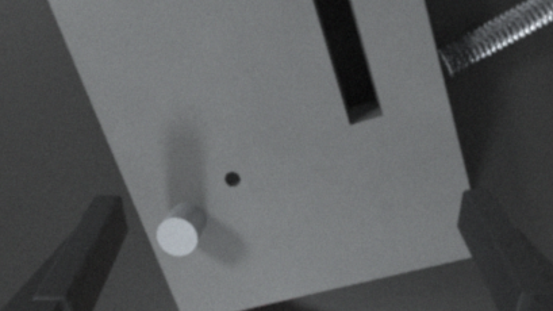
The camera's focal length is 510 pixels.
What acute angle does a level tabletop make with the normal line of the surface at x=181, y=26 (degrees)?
90
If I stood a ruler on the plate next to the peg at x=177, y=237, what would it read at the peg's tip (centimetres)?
2.0
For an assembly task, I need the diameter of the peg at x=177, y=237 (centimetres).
2.1
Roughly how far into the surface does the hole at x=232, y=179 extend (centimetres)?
0.8
